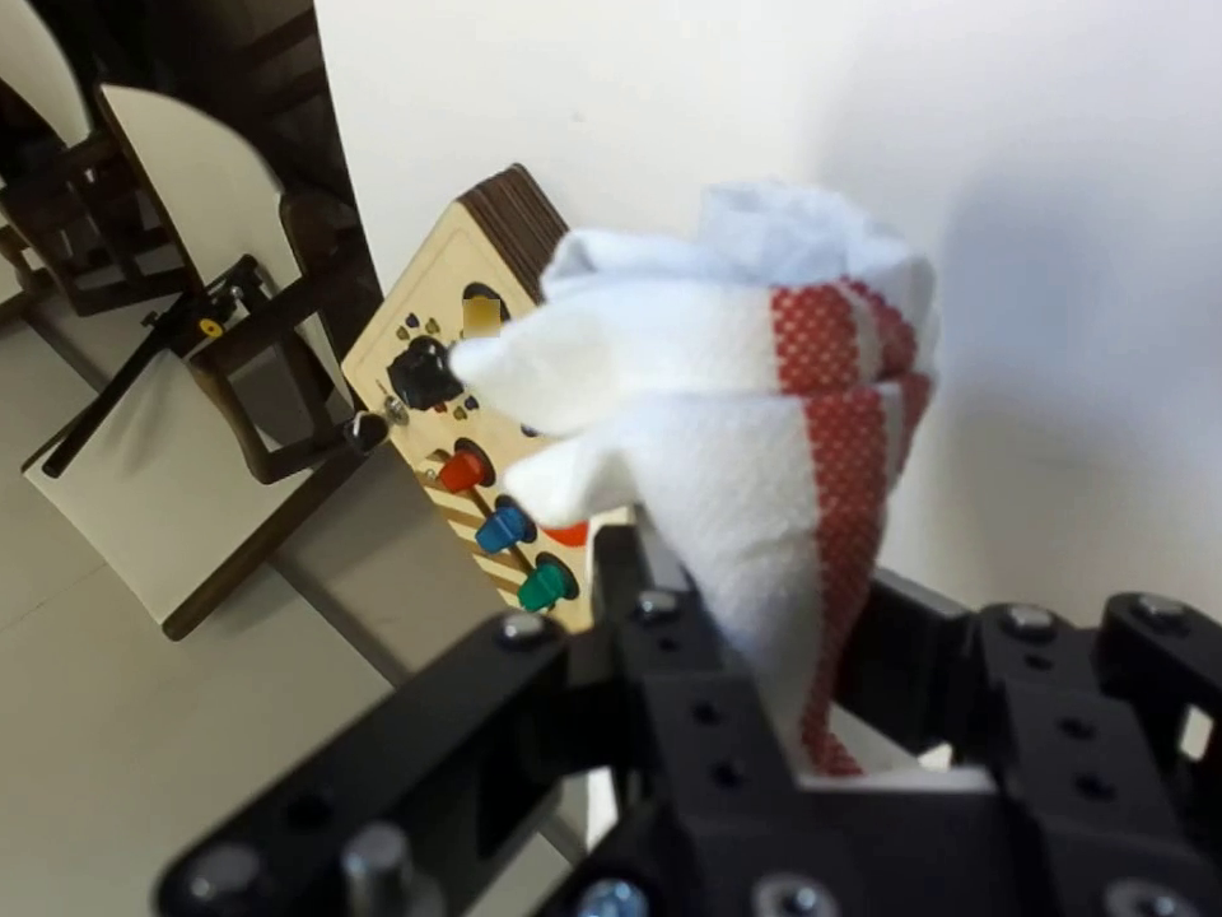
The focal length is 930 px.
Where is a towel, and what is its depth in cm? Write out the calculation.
Location: (716, 364)
Opposite edges: (670, 544), (930, 266)
Apparent size = sqrt((930 - 670)**2 + (544 - 266)**2) = 381 px
Physical size ~ 5.7 cm
Depth = focal length * physical size / apparent size = 930 * 5.7 / 381 = 13.9 cm
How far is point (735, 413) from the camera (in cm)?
12.8
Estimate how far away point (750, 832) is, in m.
0.080
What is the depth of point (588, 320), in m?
0.138
